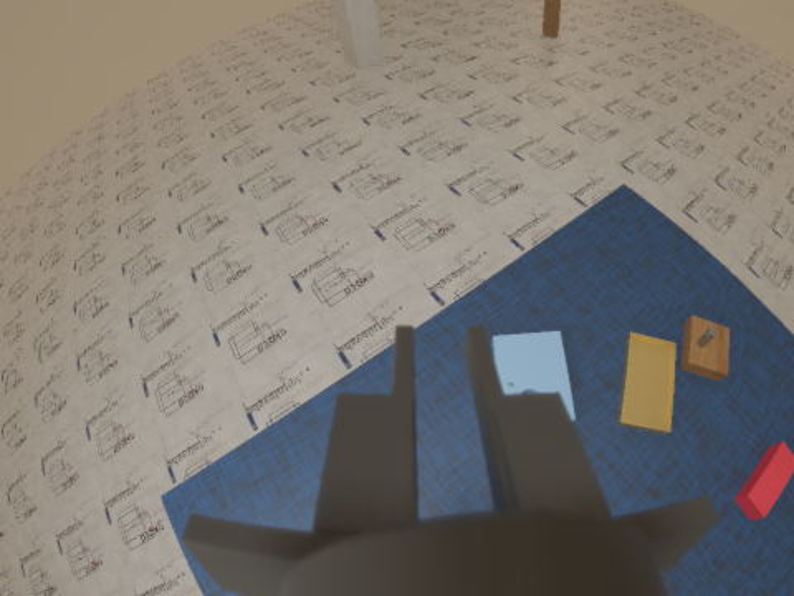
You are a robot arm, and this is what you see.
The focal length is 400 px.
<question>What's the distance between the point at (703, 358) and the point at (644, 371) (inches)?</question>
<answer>3</answer>
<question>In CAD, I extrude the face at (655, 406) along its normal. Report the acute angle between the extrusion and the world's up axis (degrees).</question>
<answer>0</answer>
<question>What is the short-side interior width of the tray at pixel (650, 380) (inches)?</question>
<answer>2</answer>
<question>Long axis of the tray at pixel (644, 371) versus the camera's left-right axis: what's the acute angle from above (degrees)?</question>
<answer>69</answer>
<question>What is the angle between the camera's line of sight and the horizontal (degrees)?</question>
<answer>57</answer>
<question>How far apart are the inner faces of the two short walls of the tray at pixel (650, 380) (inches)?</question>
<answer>4</answer>
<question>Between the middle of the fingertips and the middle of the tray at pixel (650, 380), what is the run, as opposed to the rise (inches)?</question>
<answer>9</answer>
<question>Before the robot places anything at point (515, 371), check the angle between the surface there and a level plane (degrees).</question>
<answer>0</answer>
